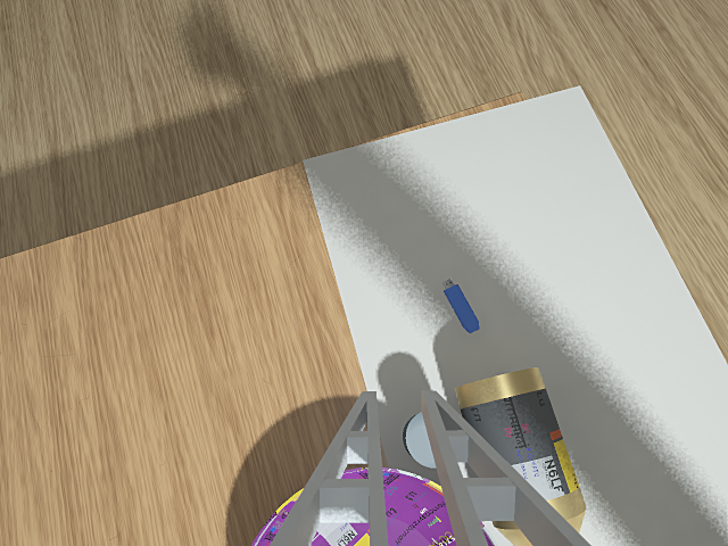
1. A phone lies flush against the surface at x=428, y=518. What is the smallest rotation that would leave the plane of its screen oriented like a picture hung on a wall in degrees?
~46°.
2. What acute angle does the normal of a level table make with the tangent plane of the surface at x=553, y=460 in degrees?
~65°.
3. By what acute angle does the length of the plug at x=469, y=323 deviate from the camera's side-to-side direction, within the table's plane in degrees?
~65°.
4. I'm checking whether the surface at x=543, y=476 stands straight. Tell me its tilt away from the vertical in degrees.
~85°.
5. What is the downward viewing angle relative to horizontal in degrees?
~72°.
